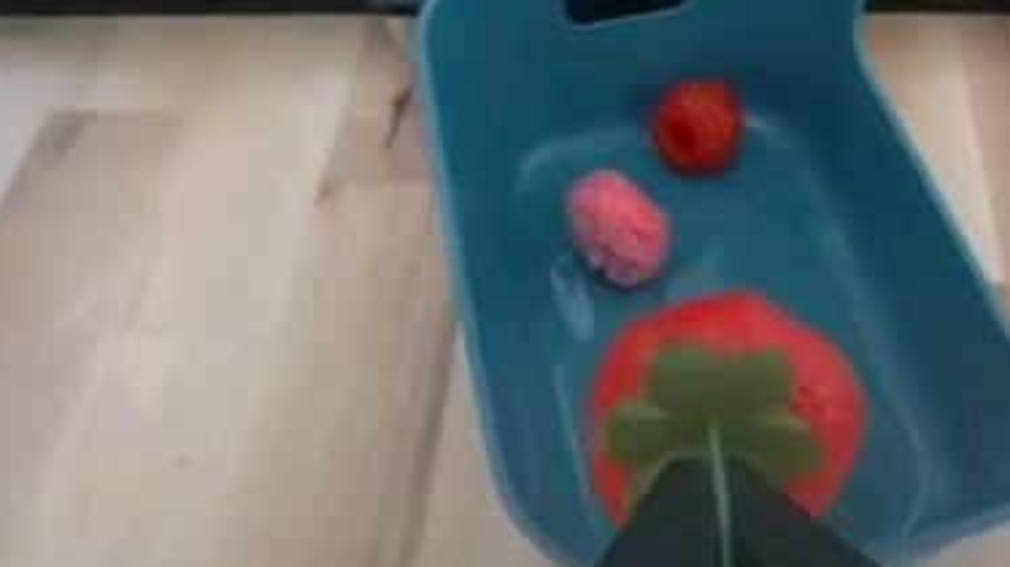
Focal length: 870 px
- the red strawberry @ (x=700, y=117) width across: 2.4 centimetres
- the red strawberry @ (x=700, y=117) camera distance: 22.9 centimetres
